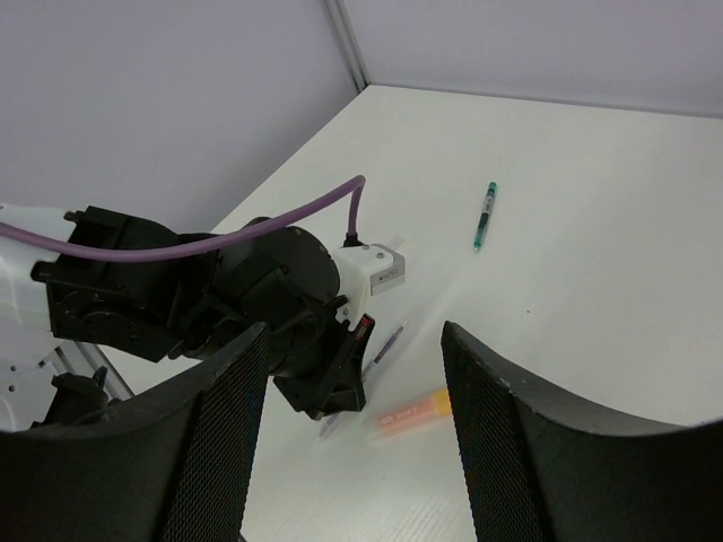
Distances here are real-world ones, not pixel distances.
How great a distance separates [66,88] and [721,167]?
0.829 meters

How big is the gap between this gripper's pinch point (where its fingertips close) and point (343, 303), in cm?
21.3

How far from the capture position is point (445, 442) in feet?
1.329

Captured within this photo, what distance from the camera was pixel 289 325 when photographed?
0.287 metres

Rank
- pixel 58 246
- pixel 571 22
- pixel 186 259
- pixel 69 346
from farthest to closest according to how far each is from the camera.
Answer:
pixel 69 346
pixel 571 22
pixel 186 259
pixel 58 246

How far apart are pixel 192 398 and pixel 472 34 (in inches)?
30.31

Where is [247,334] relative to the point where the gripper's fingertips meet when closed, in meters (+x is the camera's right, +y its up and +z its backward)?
(-0.032, 0.002, 0.016)

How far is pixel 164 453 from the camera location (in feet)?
0.227

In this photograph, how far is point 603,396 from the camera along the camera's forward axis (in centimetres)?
38.4

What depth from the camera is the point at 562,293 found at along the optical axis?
0.461m

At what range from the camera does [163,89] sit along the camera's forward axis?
687mm

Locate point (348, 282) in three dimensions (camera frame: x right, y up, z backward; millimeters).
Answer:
(-9, -9, -361)

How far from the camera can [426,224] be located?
59.6cm

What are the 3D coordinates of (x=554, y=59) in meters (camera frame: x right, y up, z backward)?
(0.288, 0.315, -0.647)

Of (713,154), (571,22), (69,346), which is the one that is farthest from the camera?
(69,346)

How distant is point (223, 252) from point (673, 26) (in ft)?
1.957

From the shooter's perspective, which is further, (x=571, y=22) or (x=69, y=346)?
(x=69, y=346)

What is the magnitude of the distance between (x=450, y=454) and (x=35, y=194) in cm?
64.3

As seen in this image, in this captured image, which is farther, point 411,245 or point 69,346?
point 69,346

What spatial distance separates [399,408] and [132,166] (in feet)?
1.840

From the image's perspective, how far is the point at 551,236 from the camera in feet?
1.683

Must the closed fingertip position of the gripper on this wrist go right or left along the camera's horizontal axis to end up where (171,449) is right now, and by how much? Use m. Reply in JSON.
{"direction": "left", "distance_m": 0.029}

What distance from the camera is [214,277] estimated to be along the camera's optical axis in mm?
270

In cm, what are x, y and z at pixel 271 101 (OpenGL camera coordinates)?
(-16.5, 32.2, -82.9)

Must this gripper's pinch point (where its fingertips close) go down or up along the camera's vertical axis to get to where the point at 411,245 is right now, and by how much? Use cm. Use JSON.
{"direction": "up", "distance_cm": 5.5}

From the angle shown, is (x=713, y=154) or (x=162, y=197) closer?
(x=713, y=154)

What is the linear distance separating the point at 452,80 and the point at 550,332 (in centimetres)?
54.3
